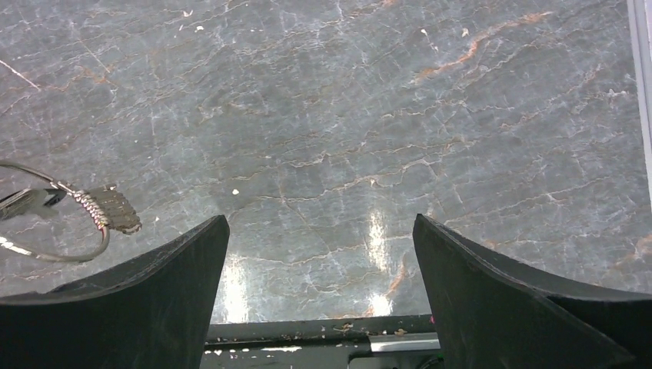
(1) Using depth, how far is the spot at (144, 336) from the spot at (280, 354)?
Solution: Approximately 327 mm
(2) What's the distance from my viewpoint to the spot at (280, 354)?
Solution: Approximately 369 mm
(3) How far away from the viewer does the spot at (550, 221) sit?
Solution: Approximately 366 mm
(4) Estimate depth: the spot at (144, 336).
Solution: Approximately 80 mm
